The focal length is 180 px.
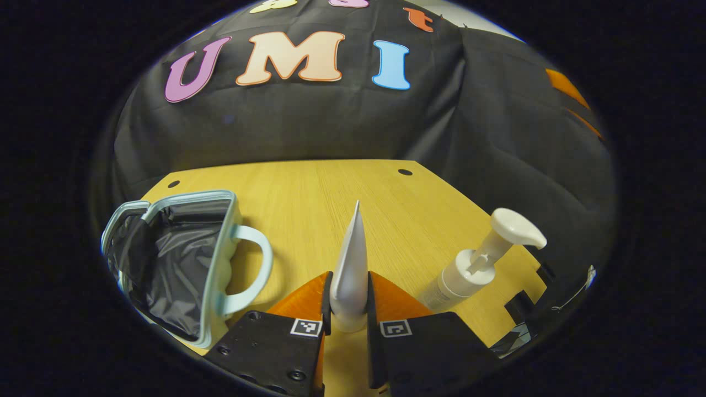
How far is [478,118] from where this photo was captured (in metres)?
0.566

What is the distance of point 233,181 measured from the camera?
433mm

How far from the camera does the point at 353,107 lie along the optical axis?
0.544 meters

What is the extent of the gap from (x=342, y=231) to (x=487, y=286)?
29.4 cm

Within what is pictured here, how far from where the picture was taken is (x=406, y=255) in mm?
271

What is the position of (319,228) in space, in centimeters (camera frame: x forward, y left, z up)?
(31.3, 6.1, -5.5)

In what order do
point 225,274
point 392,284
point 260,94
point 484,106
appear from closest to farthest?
point 392,284 → point 225,274 → point 260,94 → point 484,106

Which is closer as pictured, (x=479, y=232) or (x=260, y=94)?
(x=479, y=232)

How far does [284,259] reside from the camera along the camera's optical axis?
242mm

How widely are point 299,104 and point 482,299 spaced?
0.732 metres

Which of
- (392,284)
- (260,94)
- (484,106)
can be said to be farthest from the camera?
(484,106)

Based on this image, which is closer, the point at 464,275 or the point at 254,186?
the point at 464,275

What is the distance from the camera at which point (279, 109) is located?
47.1cm

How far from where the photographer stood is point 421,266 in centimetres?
25.2

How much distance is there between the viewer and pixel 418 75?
509 mm

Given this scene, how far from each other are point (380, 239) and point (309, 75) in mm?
587

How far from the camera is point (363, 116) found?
1.885 feet

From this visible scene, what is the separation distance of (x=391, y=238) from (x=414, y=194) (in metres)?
0.202

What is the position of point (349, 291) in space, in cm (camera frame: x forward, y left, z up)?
(9.1, 0.2, -5.9)

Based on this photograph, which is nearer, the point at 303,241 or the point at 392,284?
the point at 392,284

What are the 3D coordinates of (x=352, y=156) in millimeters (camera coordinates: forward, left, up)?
(672, 2, 203)

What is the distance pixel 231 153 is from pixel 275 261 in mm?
519

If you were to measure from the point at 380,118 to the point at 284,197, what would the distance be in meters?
0.482
